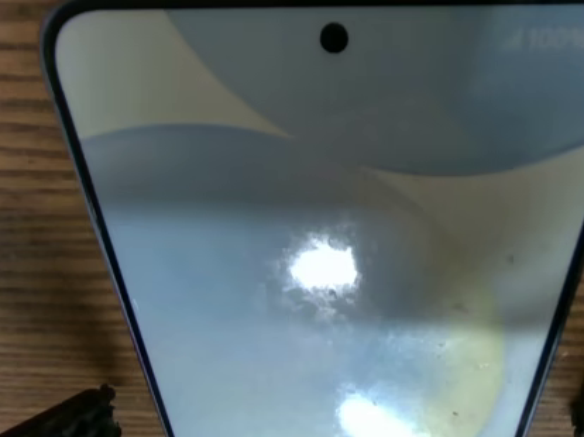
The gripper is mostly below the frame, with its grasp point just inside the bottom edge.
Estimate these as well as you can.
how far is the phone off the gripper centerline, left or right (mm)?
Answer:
3mm to the right
